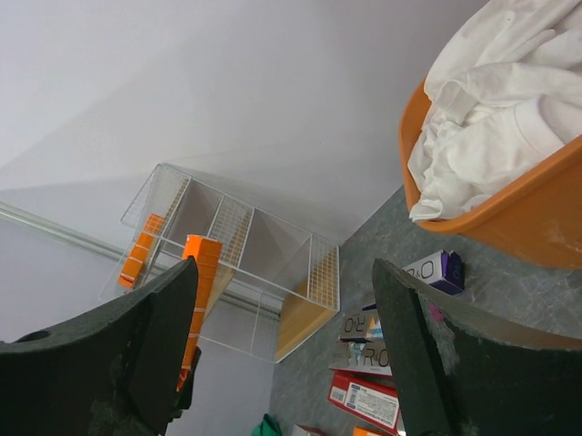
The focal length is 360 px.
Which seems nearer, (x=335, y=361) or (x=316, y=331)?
(x=335, y=361)

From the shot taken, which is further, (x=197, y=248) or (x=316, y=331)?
(x=316, y=331)

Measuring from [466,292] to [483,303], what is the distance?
3.3cm

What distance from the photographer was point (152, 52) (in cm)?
62.8

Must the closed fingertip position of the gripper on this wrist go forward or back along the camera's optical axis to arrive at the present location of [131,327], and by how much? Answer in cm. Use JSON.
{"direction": "back", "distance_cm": 6.2}

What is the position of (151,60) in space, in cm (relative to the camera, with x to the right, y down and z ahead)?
(-25.0, -28.7, 63.8)

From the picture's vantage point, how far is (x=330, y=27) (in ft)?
1.863

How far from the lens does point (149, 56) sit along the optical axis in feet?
2.077

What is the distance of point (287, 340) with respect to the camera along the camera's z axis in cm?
92.9

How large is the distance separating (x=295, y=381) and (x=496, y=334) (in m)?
0.833

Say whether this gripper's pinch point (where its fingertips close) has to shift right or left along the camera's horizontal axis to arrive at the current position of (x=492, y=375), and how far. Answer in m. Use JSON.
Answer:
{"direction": "right", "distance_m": 0.038}

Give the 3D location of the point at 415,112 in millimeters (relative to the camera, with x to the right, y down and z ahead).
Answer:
(176, -150, 496)

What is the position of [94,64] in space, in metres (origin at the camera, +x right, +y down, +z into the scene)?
(-0.363, -0.286, 0.654)

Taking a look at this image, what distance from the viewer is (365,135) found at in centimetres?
69.3

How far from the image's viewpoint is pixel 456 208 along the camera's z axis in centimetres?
31.8

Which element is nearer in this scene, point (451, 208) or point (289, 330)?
point (451, 208)

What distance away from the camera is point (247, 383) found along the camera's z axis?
0.961m

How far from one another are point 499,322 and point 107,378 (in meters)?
0.090

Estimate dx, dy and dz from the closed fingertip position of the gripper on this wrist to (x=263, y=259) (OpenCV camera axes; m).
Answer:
(-0.071, 0.092, 0.838)

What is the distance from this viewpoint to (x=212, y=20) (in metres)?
0.581

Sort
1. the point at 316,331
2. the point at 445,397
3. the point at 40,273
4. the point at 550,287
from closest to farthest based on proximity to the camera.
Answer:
the point at 445,397
the point at 550,287
the point at 316,331
the point at 40,273

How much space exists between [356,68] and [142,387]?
24.24 inches

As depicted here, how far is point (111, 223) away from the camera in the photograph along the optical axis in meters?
0.950

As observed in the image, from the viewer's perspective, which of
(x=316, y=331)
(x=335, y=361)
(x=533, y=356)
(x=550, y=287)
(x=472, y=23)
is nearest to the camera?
(x=533, y=356)

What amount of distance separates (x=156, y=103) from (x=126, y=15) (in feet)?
0.505

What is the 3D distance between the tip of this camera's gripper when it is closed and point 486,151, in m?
0.270

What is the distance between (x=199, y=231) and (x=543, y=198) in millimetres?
785
